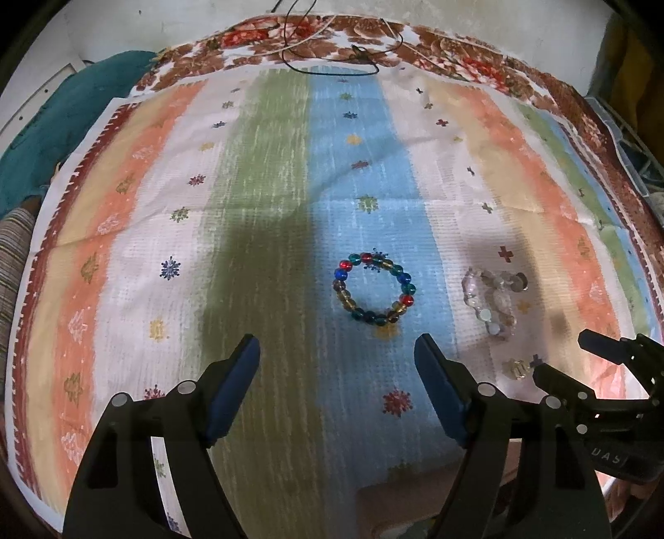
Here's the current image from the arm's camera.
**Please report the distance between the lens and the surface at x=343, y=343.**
The camera is 18.4 centimetres from the surface at x=343, y=343.

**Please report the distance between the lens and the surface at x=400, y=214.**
The camera is 23.7 centimetres from the surface at x=400, y=214.

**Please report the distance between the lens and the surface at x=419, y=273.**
The camera is 21.2 centimetres from the surface at x=419, y=273.

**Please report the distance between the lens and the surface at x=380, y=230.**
The camera is 22.8 centimetres from the surface at x=380, y=230.

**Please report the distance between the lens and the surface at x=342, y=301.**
The camera is 19.9 centimetres from the surface at x=342, y=301.

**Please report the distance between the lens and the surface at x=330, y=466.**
The camera is 14.1 centimetres from the surface at x=330, y=466.

